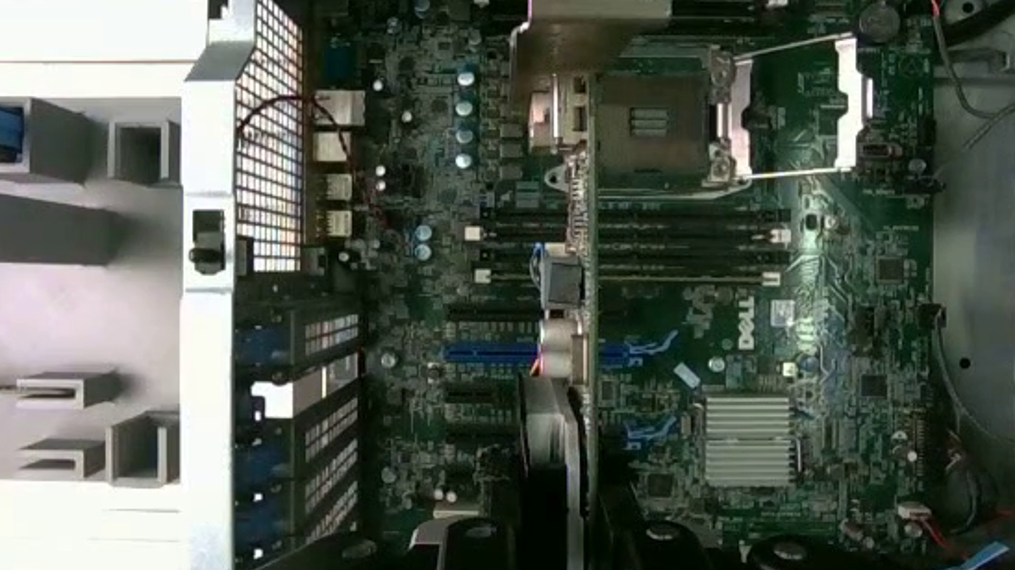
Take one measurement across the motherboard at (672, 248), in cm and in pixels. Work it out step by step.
Actual span ≈ 30.2 cm
Edge pixels: (328, 246), (930, 251)
Span in pixels = √((930 - 328)² + (251 - 246)²) = 602 px
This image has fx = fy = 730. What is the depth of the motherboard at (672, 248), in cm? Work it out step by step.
Distance = focal length · actual span / span in pixels = 730 · 30.2 / 602 = 36.6 cm
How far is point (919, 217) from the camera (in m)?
0.36
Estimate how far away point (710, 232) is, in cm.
36.4
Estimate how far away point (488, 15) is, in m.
0.37
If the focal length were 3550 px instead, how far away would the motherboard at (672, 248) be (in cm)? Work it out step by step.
Distance = focal length · actual span / span in pixels = 3550 · 30.2 / 602 = 178.1 cm
